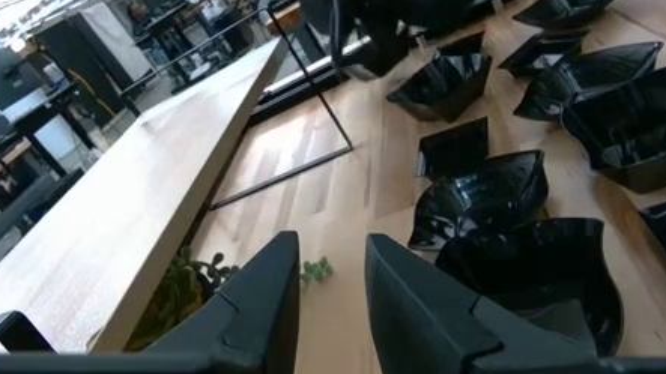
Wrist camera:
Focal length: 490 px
depth margin point 502,2 over point 529,274 (mm): 443
point 504,87 vs point 151,9 nearer: point 504,87
point 337,98 depth estimate (mm): 778
depth to point 662,307 (mm): 247
point 468,341 z distance from camera (mm): 64
point 151,9 to point 529,274 straight line (mm): 4732
